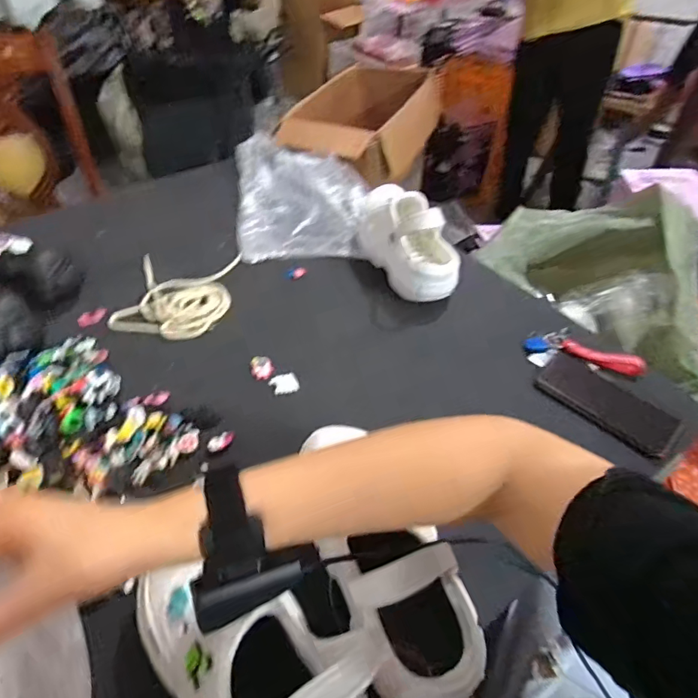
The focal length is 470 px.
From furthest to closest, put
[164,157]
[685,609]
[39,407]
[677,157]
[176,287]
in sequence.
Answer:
[677,157], [164,157], [176,287], [39,407], [685,609]

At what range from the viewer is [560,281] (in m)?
1.000

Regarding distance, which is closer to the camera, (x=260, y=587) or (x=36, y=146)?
(x=260, y=587)

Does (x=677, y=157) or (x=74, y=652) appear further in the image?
(x=677, y=157)

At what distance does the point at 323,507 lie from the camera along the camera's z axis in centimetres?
27.0

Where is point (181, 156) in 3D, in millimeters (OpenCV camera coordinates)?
(-452, -514, 1265)

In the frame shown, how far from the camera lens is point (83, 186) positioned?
1414 millimetres

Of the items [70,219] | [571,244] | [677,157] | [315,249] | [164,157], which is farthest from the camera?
[677,157]

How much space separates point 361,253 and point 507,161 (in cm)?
181.7

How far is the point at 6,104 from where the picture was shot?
1245 millimetres

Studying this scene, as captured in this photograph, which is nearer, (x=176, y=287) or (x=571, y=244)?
(x=176, y=287)

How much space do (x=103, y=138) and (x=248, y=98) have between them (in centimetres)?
157.8

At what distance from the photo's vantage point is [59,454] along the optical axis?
529 mm

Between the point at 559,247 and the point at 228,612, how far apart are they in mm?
945

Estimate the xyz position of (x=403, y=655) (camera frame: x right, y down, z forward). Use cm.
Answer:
(4.3, 24.2, 36.4)

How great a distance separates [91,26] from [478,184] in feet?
6.493

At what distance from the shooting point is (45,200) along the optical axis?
1.374 m

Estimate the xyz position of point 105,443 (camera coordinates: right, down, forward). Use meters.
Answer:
(-0.282, 0.110, 0.527)

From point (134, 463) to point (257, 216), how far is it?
1.755 feet

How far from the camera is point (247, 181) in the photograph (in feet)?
3.147

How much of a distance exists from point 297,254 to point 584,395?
1.614 feet

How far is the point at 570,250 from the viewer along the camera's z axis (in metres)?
0.972

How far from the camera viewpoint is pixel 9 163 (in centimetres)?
129.2
